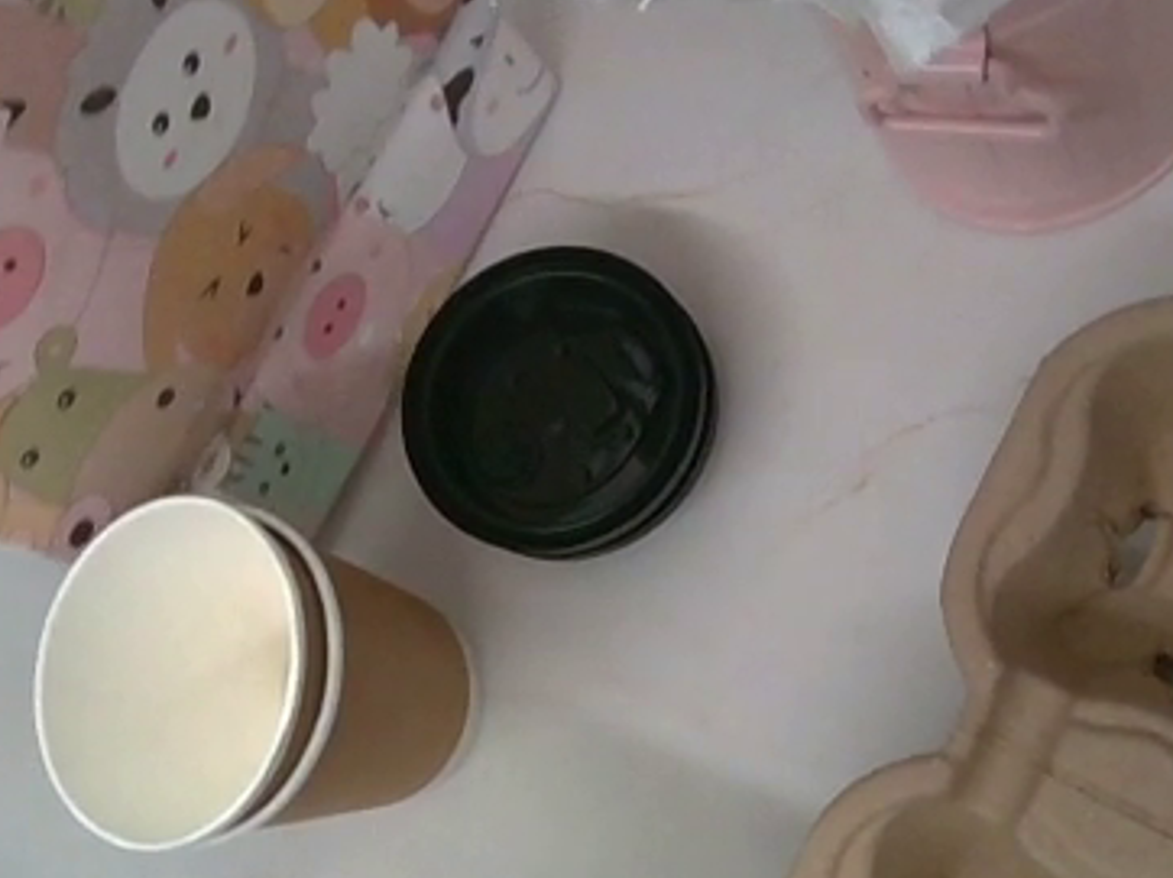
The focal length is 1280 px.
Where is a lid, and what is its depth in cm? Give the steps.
Location: (562, 380)
Endpoints: (403, 401), (714, 401)
Size in the image = 714 - 403 = 311 px
Physical size ≈ 9.2 cm
Distance from the camera = focal length × physical size / size in the image = 1280 × 9.2 / 311 = 37.9 cm
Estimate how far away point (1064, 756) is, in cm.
25.8
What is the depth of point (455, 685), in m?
0.373
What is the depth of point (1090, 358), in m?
0.274
